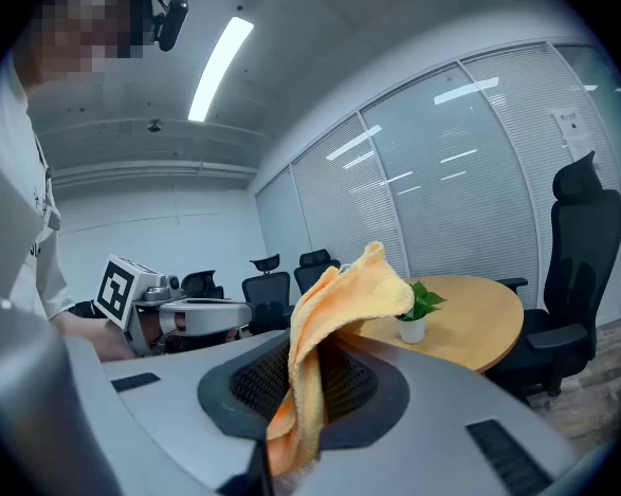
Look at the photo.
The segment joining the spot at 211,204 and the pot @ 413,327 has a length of 3.03 meters.
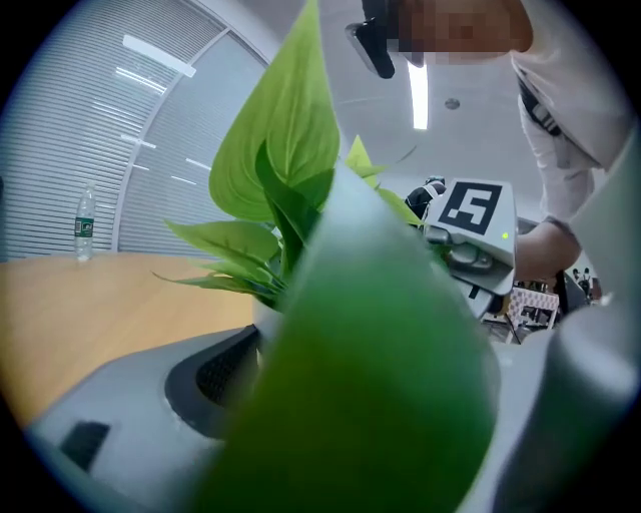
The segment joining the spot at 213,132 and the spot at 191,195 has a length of 0.42 meters.
